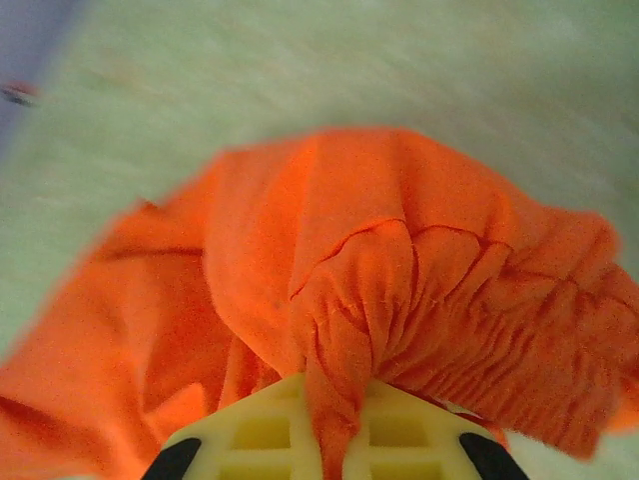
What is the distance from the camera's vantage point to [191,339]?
0.27 metres

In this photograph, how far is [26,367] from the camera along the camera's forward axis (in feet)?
1.07

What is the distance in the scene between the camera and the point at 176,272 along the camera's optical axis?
294 mm

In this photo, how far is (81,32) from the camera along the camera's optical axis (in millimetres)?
554

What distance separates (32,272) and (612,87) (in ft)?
1.89

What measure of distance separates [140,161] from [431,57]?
0.32 m

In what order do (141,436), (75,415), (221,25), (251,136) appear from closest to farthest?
(141,436), (75,415), (251,136), (221,25)

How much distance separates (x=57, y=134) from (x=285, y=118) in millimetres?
337

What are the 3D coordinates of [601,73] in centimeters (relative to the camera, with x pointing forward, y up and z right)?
(27.5, 11.9, 20.0)

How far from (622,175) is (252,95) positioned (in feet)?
1.05

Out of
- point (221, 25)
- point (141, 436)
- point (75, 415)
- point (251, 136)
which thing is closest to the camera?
point (141, 436)

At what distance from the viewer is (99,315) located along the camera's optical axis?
30.4 centimetres

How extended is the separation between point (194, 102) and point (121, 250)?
0.19 m

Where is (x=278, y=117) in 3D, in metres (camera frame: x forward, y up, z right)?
(0.372, 0.118, -0.042)

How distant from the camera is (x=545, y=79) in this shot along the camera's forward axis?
0.945ft

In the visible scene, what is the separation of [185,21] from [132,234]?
0.995 feet

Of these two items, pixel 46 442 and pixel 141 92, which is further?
pixel 141 92

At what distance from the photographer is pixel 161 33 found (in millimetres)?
482

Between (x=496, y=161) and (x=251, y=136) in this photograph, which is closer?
(x=496, y=161)

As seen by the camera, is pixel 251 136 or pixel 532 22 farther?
pixel 251 136

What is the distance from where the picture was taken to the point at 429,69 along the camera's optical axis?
0.33 meters

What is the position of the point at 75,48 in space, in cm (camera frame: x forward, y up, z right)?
(54.6, 27.3, -35.1)

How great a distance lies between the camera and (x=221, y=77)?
1.371 ft
